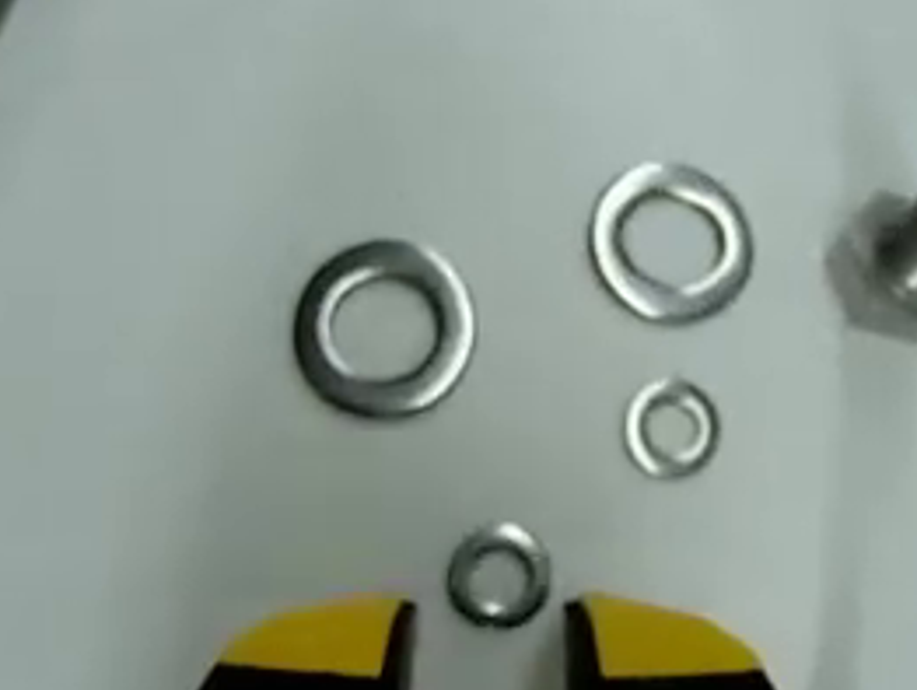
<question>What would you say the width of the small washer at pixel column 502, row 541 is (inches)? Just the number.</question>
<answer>0.7</answer>
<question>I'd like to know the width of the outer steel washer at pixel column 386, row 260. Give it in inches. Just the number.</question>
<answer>1.4</answer>
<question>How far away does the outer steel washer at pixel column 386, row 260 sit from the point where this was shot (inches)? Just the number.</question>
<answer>5.9</answer>
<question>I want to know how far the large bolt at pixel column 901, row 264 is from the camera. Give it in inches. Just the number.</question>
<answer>5.1</answer>
